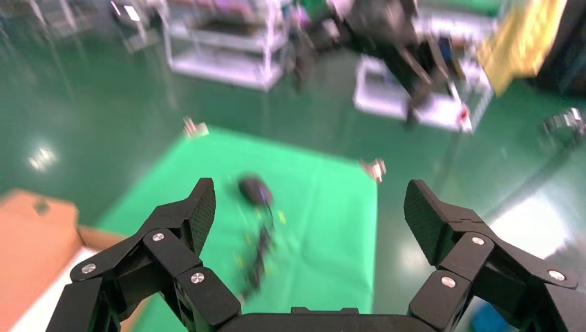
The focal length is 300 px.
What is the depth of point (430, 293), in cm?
8.2
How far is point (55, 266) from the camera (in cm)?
51.0
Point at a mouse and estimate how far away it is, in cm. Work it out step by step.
Position in the image: (253, 187)
Opposite edges: (242, 177), (269, 204)
Apparent size = sqrt((269 - 242)^2 + (204 - 177)^2) = 38 px
Actual size: about 9.9 cm
Depth = focal length * actual size / apparent size = 300 * 9.9 / 38 = 78.2 cm
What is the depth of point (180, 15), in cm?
311.6
